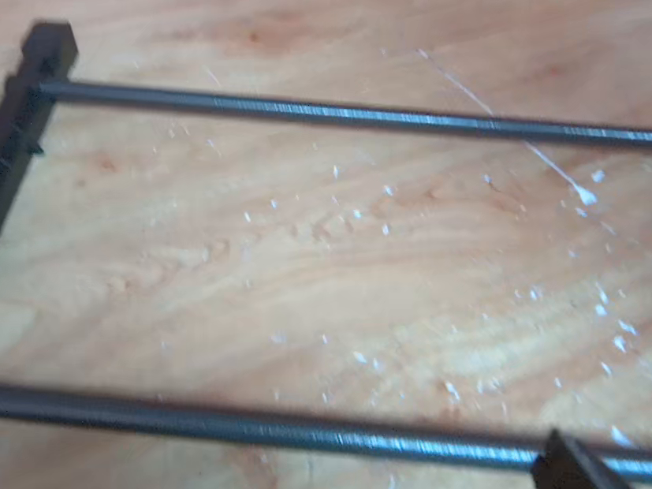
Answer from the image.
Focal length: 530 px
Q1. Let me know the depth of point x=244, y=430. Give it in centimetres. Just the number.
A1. 23.5

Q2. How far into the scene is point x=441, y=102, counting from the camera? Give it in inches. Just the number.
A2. 14.9

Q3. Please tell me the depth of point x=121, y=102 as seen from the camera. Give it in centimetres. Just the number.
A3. 33.0

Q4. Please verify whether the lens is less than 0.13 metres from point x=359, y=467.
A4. Nope.

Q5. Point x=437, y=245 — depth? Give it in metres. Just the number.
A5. 0.310

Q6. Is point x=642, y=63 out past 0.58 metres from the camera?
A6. Nope.

